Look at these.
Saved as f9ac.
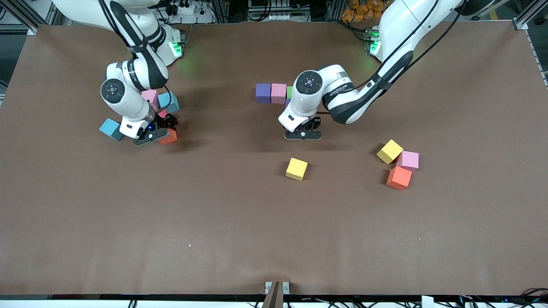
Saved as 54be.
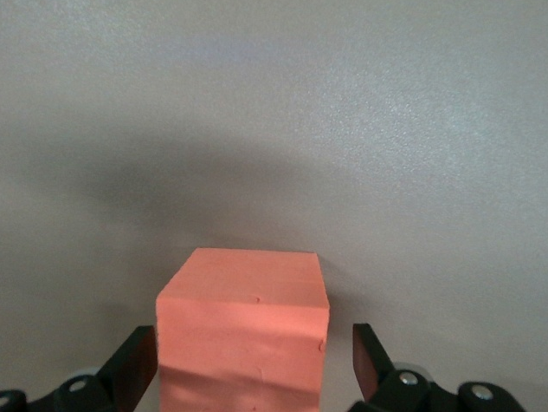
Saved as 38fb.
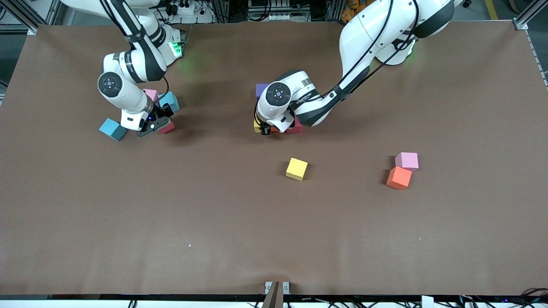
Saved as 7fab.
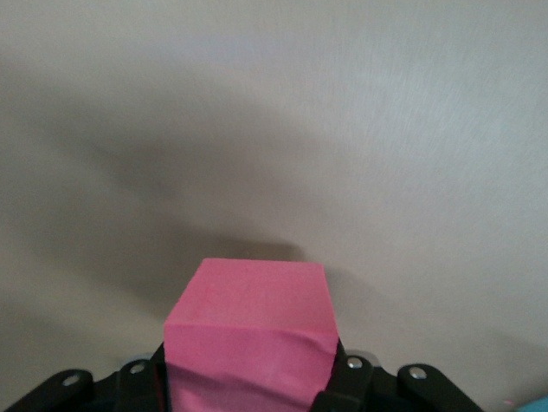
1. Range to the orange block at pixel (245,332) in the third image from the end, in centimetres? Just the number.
12
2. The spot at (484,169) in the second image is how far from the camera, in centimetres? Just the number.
16
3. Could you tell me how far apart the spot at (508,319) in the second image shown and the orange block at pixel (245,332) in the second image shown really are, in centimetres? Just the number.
15
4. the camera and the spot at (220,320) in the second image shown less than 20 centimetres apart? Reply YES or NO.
YES.
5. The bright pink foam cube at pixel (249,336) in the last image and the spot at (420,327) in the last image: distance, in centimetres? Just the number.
14
